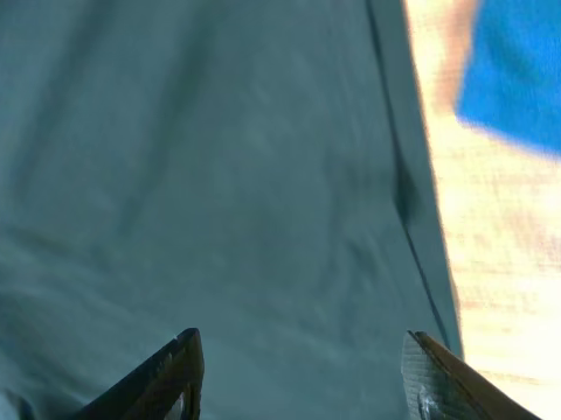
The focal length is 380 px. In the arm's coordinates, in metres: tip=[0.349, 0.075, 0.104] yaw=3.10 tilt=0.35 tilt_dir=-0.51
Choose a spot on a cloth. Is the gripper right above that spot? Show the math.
Cloth: at (188, 188)
Spot straight below the gripper: (379, 220)
Gap right in the image ≈ -0.118 m
Gap up in the image ≈ 0.008 m
Image right, in the arm's axes = (cos(yaw), sin(yaw)) = (cos(3.10), sin(3.10)) = (-0.999, 0.042)
Image up, in the arm's axes = (-sin(yaw), cos(yaw)) = (-0.042, -0.999)
Move = gap right * image right + gap up * image up = -0.118 * (-0.999, 0.042) + 0.008 * (-0.042, -0.999) = (0.118, -0.013) m
New position = tip + move = (0.349, 0.075) + (0.118, -0.013) = (0.467, 0.062) m
Length of the move = sqrt(0.118^2 + (-0.013)^2) = 0.119 m
Lined up (within 0.02 m)? 0.119 >= 0.02, so no
